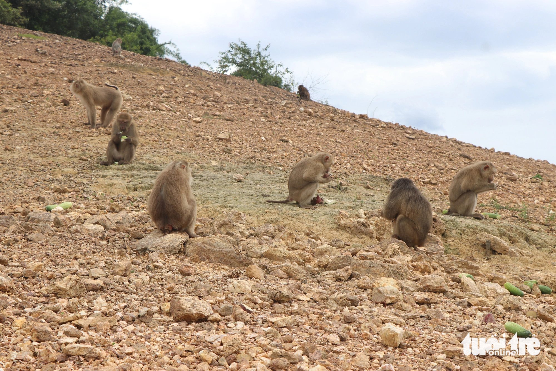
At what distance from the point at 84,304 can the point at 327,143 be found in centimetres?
1223

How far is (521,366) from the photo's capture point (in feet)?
12.1

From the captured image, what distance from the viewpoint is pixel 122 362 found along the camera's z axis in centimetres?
335

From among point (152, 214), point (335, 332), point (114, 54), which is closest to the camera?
point (335, 332)

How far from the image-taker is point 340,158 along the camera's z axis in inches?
562

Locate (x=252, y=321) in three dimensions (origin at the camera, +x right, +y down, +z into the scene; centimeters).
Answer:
(-23, 121, 424)

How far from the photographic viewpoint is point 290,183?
945cm

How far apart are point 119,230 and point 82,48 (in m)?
18.1

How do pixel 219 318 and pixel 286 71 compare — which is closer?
pixel 219 318

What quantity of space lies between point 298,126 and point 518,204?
772cm

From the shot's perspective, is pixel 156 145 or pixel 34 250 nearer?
pixel 34 250

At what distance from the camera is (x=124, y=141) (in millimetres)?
11359

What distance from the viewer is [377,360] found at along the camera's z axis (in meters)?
3.69

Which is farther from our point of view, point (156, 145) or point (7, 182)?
point (156, 145)

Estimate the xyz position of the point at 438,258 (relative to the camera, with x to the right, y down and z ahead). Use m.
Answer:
(2.44, 1.12, 7.22)

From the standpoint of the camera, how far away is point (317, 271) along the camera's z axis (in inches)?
229

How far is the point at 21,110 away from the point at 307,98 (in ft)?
39.3

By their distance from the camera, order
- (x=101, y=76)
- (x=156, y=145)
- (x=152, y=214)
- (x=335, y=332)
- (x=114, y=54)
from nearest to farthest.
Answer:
(x=335, y=332) < (x=152, y=214) < (x=156, y=145) < (x=101, y=76) < (x=114, y=54)

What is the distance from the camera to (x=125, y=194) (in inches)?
354

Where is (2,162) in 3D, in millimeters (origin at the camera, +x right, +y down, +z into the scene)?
(-5968, -488, 10281)

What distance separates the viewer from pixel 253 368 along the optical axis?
3410 mm

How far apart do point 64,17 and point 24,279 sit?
2721 centimetres

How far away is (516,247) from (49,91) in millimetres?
14885
